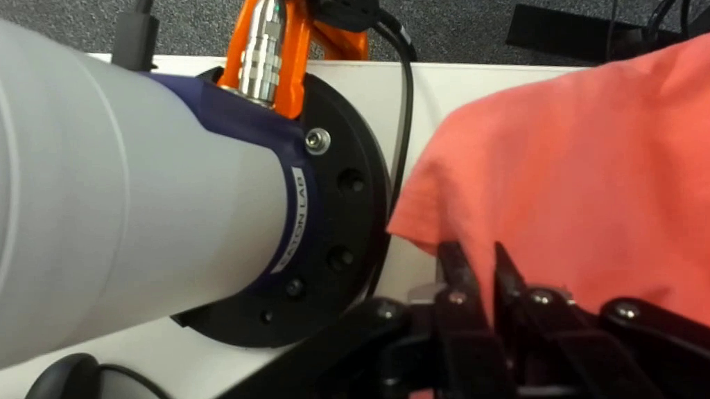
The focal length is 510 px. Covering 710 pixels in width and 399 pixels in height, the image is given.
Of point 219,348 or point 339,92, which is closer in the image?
point 339,92

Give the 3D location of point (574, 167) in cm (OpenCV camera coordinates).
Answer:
(8.9, -1.3, 20.4)

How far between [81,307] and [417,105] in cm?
18.6

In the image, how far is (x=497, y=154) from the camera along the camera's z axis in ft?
0.607

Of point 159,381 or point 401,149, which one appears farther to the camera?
point 159,381

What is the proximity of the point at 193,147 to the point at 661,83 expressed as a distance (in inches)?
7.65

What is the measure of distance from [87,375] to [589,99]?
0.321 m

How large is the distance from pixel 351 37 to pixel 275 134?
9.4cm

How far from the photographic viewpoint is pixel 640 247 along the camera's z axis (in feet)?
0.696

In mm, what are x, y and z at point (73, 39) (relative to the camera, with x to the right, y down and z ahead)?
(-673, -384, 1254)

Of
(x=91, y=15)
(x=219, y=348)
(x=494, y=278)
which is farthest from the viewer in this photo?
(x=91, y=15)

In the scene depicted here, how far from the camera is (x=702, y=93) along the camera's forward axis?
215 millimetres

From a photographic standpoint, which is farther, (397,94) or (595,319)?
(397,94)

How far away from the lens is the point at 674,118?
217mm

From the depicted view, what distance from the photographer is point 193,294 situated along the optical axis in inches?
7.43

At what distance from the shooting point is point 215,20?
1.144 meters

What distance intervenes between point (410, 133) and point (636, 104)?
10.5cm

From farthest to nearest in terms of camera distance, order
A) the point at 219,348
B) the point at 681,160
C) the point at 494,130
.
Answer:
the point at 219,348 > the point at 681,160 > the point at 494,130

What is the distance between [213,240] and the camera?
178mm

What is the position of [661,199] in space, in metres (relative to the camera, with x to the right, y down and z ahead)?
(0.132, 0.000, 0.215)

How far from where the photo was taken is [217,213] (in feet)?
0.577

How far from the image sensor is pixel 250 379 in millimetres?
98

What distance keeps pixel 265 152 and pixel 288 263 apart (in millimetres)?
69
